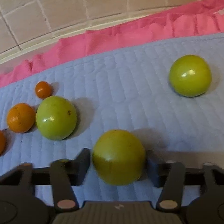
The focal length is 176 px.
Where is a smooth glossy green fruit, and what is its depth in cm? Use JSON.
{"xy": [119, 157], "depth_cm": 11.9}
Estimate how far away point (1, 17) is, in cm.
23.7
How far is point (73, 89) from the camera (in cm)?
23.2
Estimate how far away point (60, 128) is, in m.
0.17
